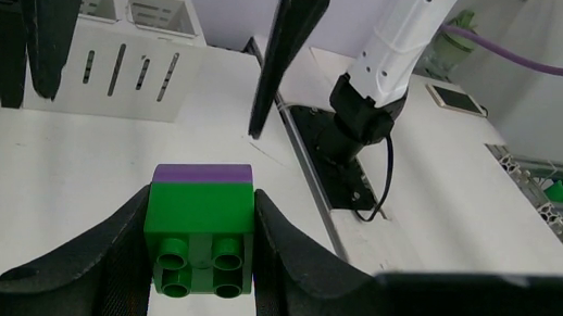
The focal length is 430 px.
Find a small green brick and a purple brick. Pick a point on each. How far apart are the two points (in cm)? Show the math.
Small green brick: at (198, 224), depth ≈ 12.0 cm
Purple brick: at (198, 174), depth ≈ 13.5 cm
Difference across the image ≈ 1.3 cm
Depth difference = 13.5 − 12.0 = 1.5 cm
Total distance = √(difference across the image² + depth difference²) = √(1.3² + 1.5²) = 2.0 cm
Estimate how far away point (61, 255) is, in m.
0.09
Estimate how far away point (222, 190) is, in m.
0.13
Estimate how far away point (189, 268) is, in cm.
12.7
